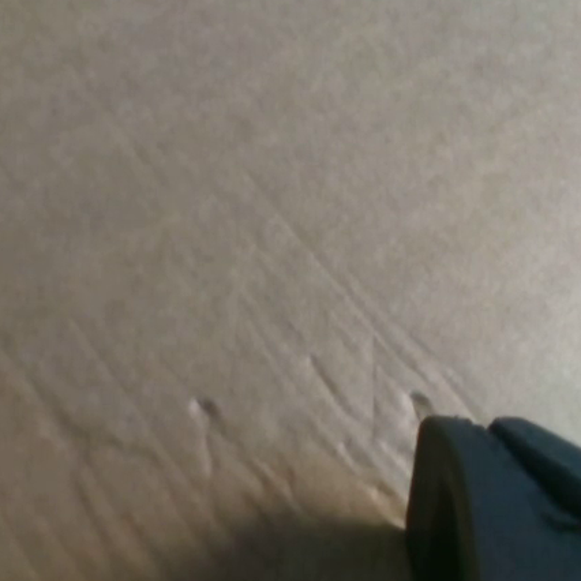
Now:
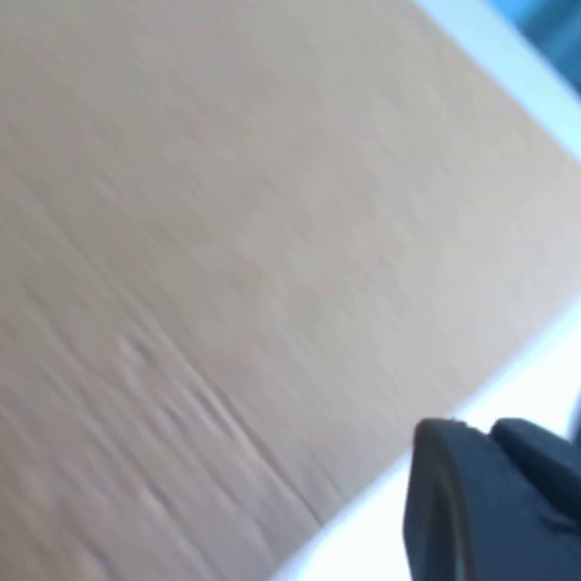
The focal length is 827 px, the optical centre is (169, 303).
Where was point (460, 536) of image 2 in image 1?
on the gripper
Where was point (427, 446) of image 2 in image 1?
on the gripper
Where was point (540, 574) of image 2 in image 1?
on the gripper
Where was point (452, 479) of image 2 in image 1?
on the gripper
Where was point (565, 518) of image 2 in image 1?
on the gripper
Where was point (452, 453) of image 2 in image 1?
on the gripper
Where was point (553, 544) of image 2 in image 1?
on the gripper
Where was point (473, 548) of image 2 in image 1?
on the gripper
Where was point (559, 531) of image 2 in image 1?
on the gripper
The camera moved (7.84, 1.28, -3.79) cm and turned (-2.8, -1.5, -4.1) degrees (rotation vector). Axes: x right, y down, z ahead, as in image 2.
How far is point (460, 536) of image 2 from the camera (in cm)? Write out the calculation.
Same point in image 1: it moves with the camera, so can't triangulate
Estimated depth ≈ 8.8 cm
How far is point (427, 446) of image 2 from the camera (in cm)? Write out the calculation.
Same point in image 1: it moves with the camera, so can't triangulate
Estimated depth ≈ 11.0 cm
